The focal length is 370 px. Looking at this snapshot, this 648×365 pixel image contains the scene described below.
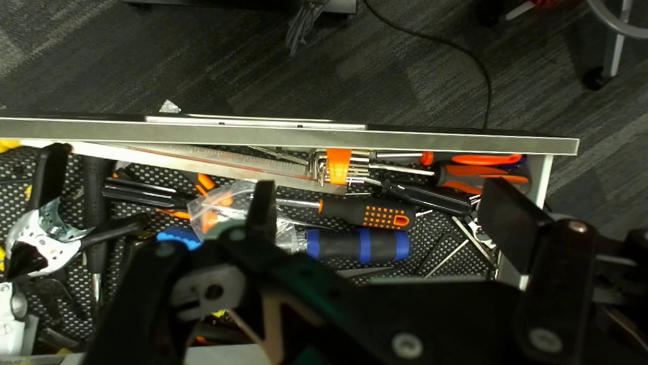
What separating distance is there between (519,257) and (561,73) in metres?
1.385

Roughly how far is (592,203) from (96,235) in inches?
62.39

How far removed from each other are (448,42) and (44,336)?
1.214m

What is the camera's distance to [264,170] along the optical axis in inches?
14.97

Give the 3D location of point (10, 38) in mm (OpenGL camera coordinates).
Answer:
(-899, 396, -1050)

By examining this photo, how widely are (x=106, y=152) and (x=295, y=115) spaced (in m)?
0.862

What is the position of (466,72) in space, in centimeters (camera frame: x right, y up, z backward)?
(45.7, 34.9, -121.6)

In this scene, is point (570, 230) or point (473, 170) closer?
point (570, 230)

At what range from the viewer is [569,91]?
1270mm

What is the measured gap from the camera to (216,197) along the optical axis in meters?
0.380

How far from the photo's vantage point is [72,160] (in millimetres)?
368

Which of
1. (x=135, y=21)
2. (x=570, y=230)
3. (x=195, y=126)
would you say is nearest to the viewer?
(x=570, y=230)

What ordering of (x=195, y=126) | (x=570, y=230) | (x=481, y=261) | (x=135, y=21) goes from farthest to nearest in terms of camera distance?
(x=135, y=21) → (x=481, y=261) → (x=195, y=126) → (x=570, y=230)

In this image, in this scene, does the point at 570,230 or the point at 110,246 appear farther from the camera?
the point at 110,246

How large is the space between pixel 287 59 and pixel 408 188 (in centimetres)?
86.2

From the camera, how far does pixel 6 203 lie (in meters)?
0.373

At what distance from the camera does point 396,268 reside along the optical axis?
44.6cm

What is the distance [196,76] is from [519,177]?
0.995 m

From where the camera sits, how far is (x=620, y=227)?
141.9 cm

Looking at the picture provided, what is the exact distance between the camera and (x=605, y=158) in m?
1.344

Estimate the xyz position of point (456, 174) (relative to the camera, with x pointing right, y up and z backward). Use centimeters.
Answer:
(13.9, 0.5, -40.0)

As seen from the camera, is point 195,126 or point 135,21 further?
point 135,21

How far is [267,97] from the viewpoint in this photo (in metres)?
1.163
